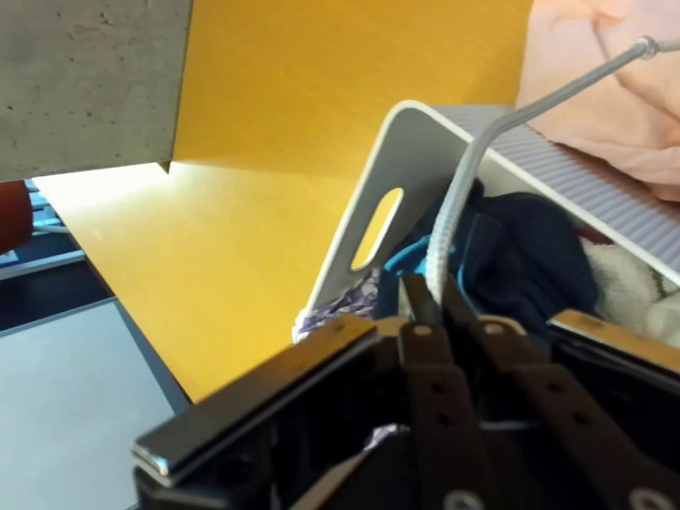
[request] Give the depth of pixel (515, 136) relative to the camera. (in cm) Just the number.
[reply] 37.8
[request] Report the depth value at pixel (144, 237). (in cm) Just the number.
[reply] 110.7
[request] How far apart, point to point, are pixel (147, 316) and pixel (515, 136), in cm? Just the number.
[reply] 101.2
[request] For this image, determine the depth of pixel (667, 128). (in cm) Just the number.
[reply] 34.6
